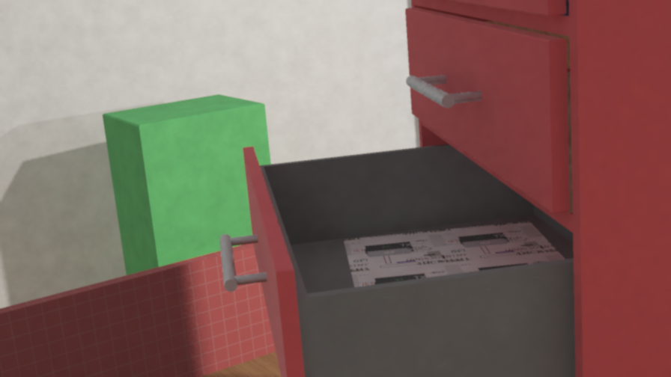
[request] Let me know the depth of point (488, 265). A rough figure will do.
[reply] It's 90cm away.
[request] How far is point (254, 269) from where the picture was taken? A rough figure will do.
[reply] 137cm, roughly.
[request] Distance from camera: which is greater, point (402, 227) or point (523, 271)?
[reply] Point (402, 227) is further.
